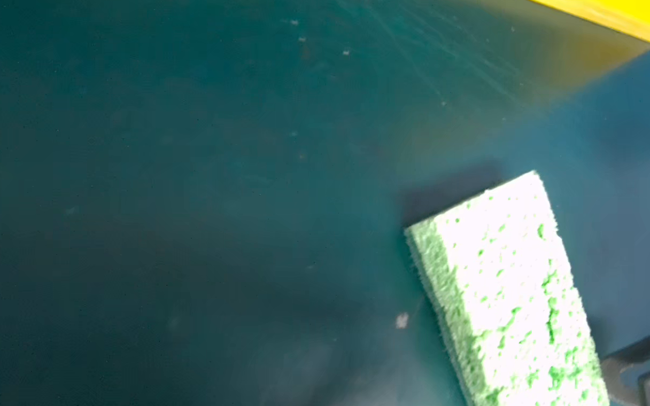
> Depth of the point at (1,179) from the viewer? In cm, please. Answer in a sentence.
The camera's distance to the point at (1,179) comes out to 9.6 cm.
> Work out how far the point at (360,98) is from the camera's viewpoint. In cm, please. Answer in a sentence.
The picture puts the point at (360,98) at a depth of 14.1 cm.
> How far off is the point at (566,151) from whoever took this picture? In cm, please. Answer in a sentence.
From the viewpoint of this photo, the point at (566,151) is 19.7 cm away.
